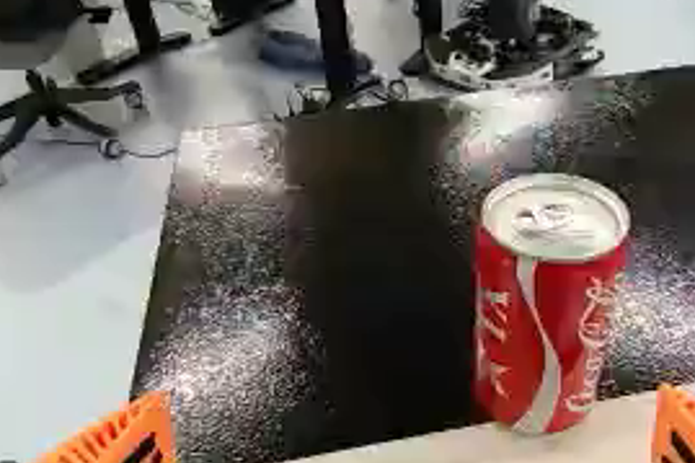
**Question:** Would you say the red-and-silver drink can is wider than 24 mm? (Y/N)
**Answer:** Y

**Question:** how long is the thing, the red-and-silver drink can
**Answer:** 109 mm

